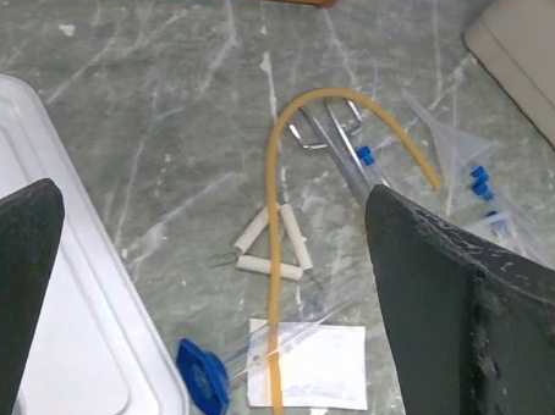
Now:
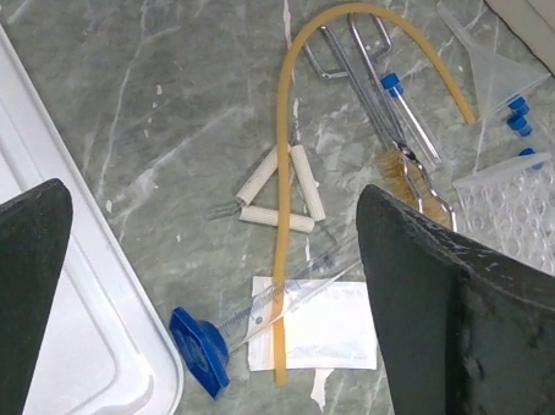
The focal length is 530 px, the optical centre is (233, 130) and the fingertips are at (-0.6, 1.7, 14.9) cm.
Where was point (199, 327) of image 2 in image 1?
[204, 354]
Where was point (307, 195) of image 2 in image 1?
[296, 248]
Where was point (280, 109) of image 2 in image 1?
[269, 174]
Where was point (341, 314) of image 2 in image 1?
[332, 355]
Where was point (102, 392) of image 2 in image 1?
out of view
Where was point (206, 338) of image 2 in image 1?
[210, 362]
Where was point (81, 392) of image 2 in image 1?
[97, 414]
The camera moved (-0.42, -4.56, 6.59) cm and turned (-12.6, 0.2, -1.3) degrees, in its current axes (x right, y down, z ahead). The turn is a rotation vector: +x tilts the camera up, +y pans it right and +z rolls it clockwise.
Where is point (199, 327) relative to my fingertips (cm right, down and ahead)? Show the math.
In image 1: (204, 354)
Lens distortion: small
With the camera's turn undone = (204, 354) rotated by (12.6, -0.2, 1.3) degrees = (201, 226)
Shift in y = 226 - 327 = -101 px
Pixels from centre = 226 - 130 = 96 px
Depth = (focal length * move down - pixels from centre * move ahead) / shift = (530 * (-4.56) - 96 * 6.59) / (-101) = (-2416.8 - 632.64) / (-101) = -3049.44 / (-101) = 30.2 cm
Right of the camera = (x - centre x) * depth / focal length = (199 - 233) * 30.2 / 530 = -1.9 cm
Down from the camera = (y - centre y) * depth / focal length = (327 - 130) * 30.2 / 530 = 11.2 cm
From the fingertips = (right, down, depth) - fingertips = (-1.9, 11.2, 30.2) - (-0.6, 1.7, 14.9) = (-1.3, 9.5, 15.3) cm
Between the fingers? no
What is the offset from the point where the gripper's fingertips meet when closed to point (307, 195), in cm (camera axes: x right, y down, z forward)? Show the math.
In image 1: (296, 248)
Lens distortion: small
With the camera's turn undone = (296, 248) rotated by (12.6, -0.2, 1.3) degrees = (291, 131)
Shift in y = 131 - 195 = -64 px
Pixels from centre = 131 - 130 = 1 px
Depth = (focal length * move down - pixels from centre * move ahead) / shift = (530 * (-4.56) - 1 * 6.59) / (-64) = (-2416.8 - 6.59) / (-64) = -2423.39 / (-64) = 37.9 cm
Right of the camera = (x - centre x) * depth / focal length = (307 - 233) * 37.9 / 530 = 5.3 cm
Down from the camera = (y - centre y) * depth / focal length = (195 - 130) * 37.9 / 530 = 4.6 cm
From the fingertips = (right, down, depth) - fingertips = (5.3, 4.6, 37.9) - (-0.6, 1.7, 14.9) = (5.9, 2.9, 23.0) cm
Between the fingers? no
